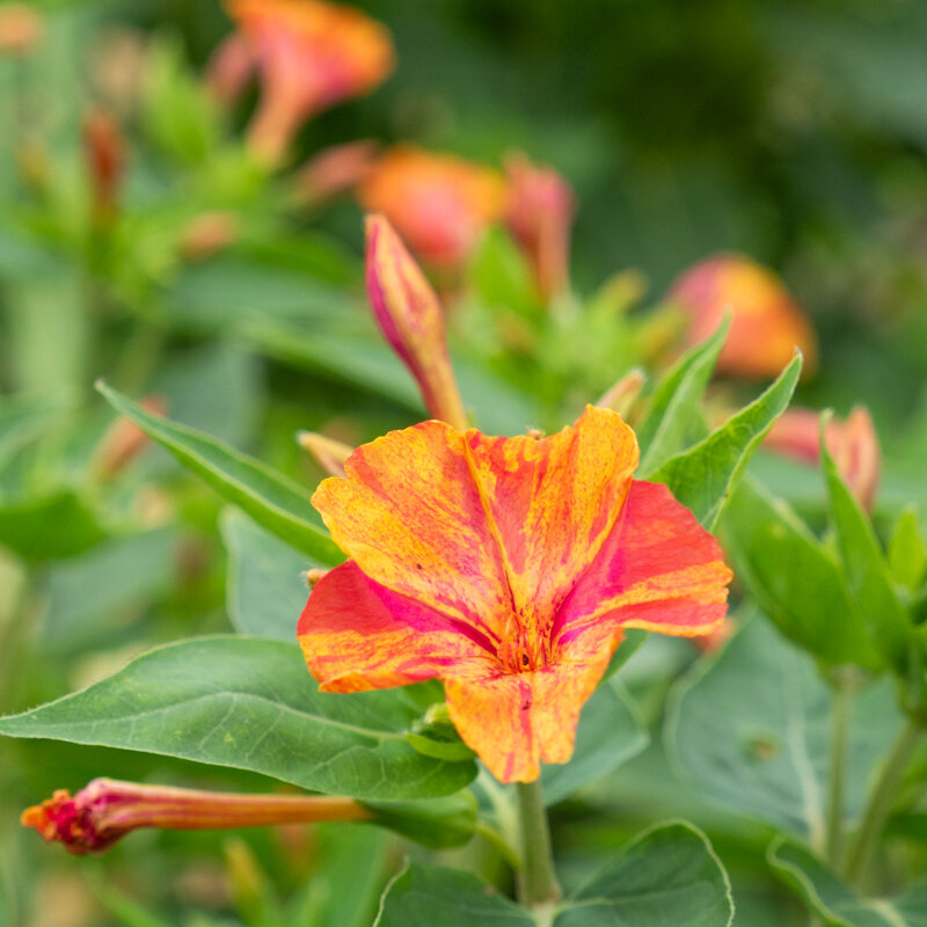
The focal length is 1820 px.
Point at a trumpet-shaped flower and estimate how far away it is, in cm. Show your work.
Pixel: (503, 577)
Edge pixels: (308, 601), (719, 553)
Size in pixels = sqrt((719 - 308)^2 + (601 - 553)^2) = 414 px
Actual size: about 3.1 cm
Distance = focal length * actual size / size in pixels = 1820 * 3.1 / 414 = 13.6 cm
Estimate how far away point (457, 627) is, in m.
0.140
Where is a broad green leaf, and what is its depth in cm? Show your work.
Pixel: (236, 480)
Edge pixels: (100, 382), (343, 554)
Size in pixels = sqrt((343 - 100)^2 + (554 - 382)^2) = 298 px
Actual size: about 2.4 cm
Distance = focal length * actual size / size in pixels = 1820 * 2.4 / 298 = 14.7 cm
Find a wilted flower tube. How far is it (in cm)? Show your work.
Pixel: (167, 810)
Edge pixels: (21, 817), (369, 810)
Size in pixels = sqrt((369 - 21)^2 + (817 - 810)^2) = 348 px
Actual size: about 2.8 cm
Distance = focal length * actual size / size in pixels = 1820 * 2.8 / 348 = 14.6 cm
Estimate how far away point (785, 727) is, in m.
0.189
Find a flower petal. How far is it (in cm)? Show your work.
Pixel: (421, 523)
Edge pixels: (360, 449), (500, 629)
Size in pixels = sqrt((500 - 360)^2 + (629 - 449)^2) = 228 px
Actual size: about 1.7 cm
Distance = focal length * actual size / size in pixels = 1820 * 1.7 / 228 = 13.6 cm
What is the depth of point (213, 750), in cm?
13.5
